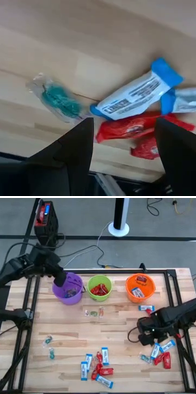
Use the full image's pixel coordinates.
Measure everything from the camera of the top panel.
How far away from the viewer does the point at (71, 149) sit?
0.07 m.
Along the viewing direction, how far away is the teal twist at pixel (59, 98)?
0.18 m.
camera to the blue-and-white bar at pixel (137, 95) distance pls
0.16 m.
Looking at this photo, is the point at (158, 147) or the point at (17, 113) farther from where the picture was taken?
The point at (17, 113).
How much distance separates the camera from the point at (24, 120)?
0.23 m.
Report the depth value at the point at (80, 77).
0.17 m.
What is the distance between the camera and the point at (147, 97)?
0.16 m.
Say the depth of the point at (21, 142).
0.28 m.
